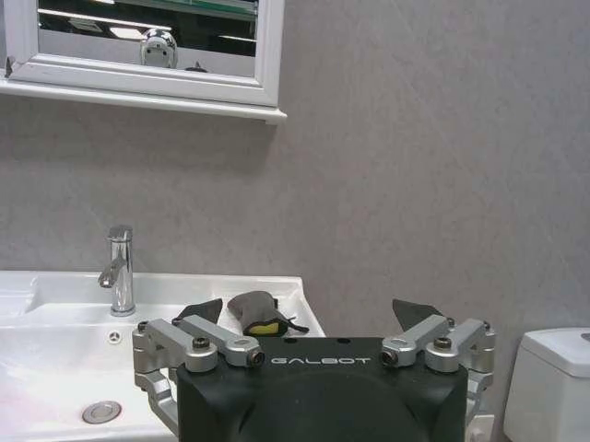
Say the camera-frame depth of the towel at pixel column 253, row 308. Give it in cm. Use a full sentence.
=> In this image, the depth of the towel at pixel column 253, row 308 is roughly 75.1 centimetres.
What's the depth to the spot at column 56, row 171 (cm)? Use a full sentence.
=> In this image, the depth of the spot at column 56, row 171 is roughly 76.7 centimetres.
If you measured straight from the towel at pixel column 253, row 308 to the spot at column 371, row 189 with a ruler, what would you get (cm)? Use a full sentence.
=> The distance from the towel at pixel column 253, row 308 to the spot at column 371, row 189 is 41.1 centimetres.
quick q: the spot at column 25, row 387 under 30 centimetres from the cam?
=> No.
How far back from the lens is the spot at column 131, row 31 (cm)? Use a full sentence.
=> The spot at column 131, row 31 has a depth from the camera of 67.6 centimetres.
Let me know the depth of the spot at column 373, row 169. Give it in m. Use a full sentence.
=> In this image, the depth of the spot at column 373, row 169 is roughly 0.891 metres.
